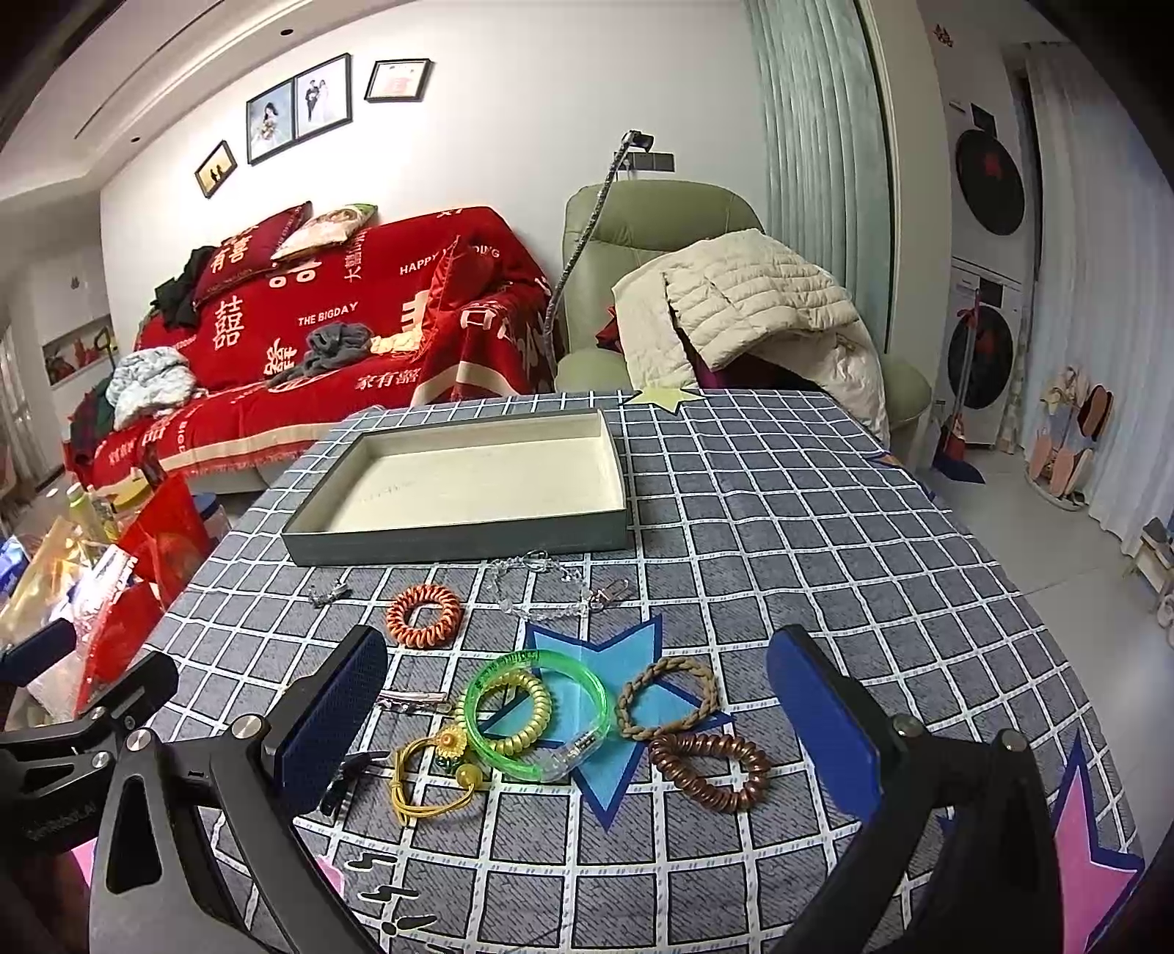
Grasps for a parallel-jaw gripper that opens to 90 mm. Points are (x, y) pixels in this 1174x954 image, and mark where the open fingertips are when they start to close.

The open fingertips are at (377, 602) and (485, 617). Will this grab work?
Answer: Yes

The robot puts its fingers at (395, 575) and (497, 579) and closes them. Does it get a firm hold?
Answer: No

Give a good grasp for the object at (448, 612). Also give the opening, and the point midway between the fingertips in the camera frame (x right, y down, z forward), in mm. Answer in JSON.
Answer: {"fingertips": [[376, 636], [473, 599]], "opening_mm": 73, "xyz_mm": [-101, 79, 287]}

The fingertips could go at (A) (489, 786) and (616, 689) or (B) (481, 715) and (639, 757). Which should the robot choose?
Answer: A

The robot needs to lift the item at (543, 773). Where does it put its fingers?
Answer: [[457, 736], [620, 698]]

